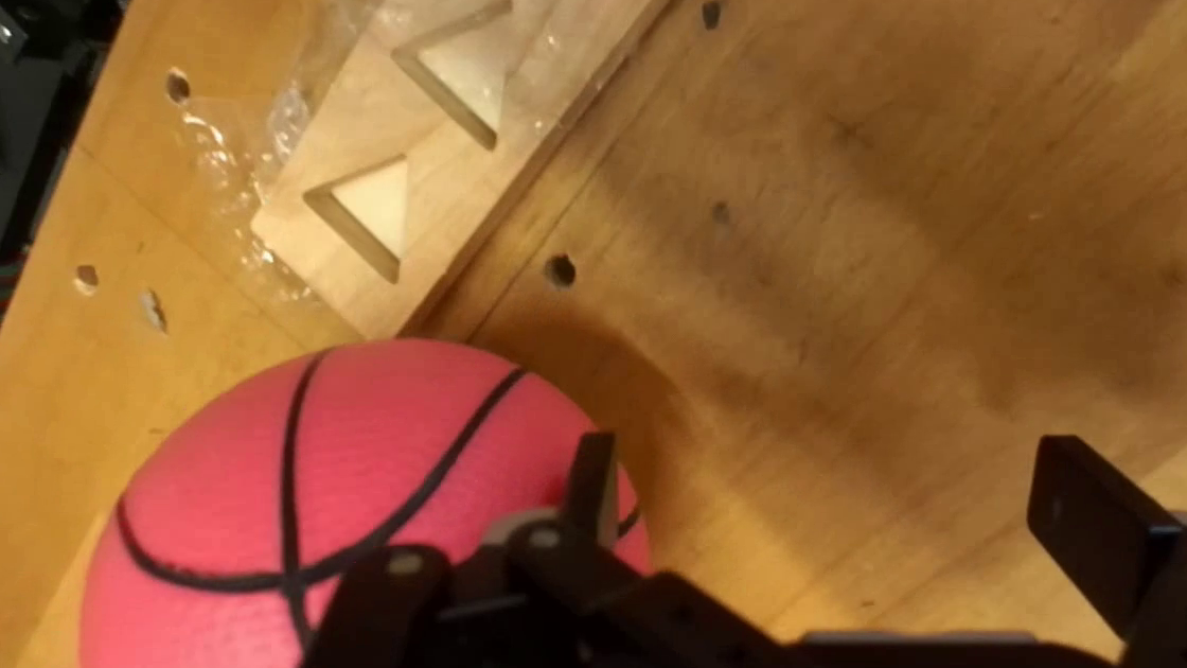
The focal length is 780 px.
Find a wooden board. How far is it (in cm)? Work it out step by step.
Position in the image: (424, 172)
Edge pixels: (367, 29), (538, 162)
Apparent size = sqrt((538 - 367)^2 + (162 - 29)^2) = 217 px
Actual size ≈ 5.5 cm
Depth = focal length * actual size / apparent size = 780 * 5.5 / 217 = 19.8 cm
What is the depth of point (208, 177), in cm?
23.8
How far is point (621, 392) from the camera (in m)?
0.221
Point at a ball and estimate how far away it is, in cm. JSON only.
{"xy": [360, 445], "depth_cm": 15.3}
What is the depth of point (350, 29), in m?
0.210
